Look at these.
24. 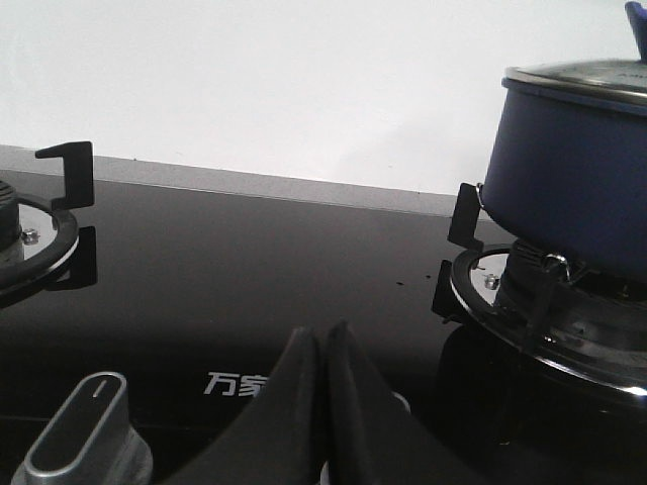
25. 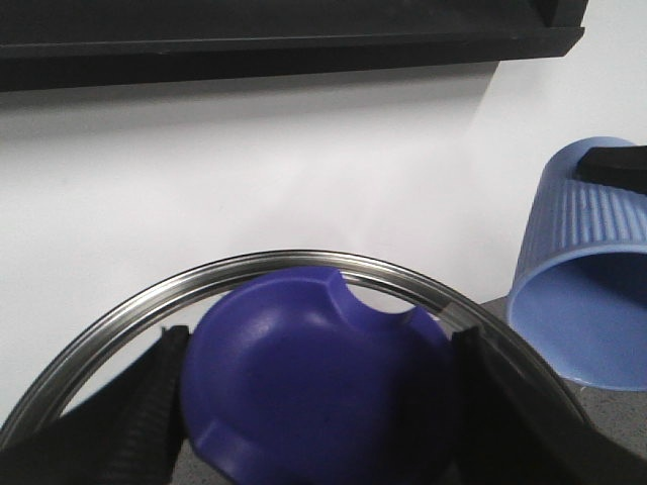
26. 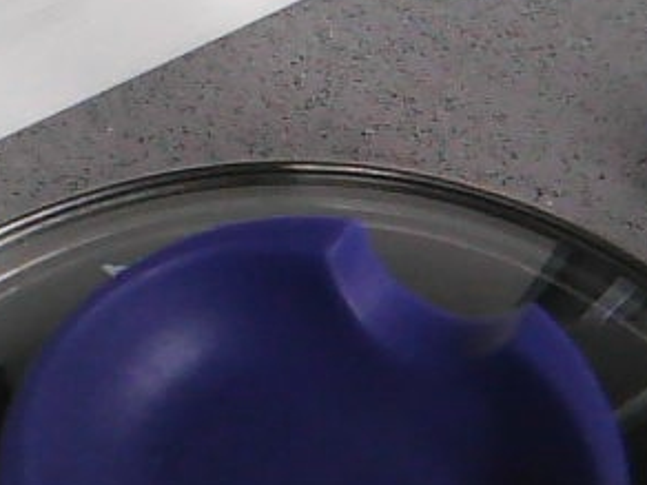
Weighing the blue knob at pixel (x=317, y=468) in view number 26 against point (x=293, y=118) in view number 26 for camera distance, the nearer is the blue knob at pixel (x=317, y=468) in view number 26.
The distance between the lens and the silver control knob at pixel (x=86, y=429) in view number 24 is 6.1 inches.
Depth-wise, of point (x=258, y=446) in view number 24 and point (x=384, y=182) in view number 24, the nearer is point (x=258, y=446) in view number 24.
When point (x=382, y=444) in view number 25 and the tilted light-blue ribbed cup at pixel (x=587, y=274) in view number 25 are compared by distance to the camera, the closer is point (x=382, y=444) in view number 25.
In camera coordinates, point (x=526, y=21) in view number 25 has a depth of 15.0 inches.
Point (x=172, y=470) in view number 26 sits 4.6 inches from the camera.
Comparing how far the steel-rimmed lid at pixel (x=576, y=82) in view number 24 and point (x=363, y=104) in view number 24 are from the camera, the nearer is the steel-rimmed lid at pixel (x=576, y=82) in view number 24.
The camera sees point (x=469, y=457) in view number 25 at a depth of 4.2 inches.
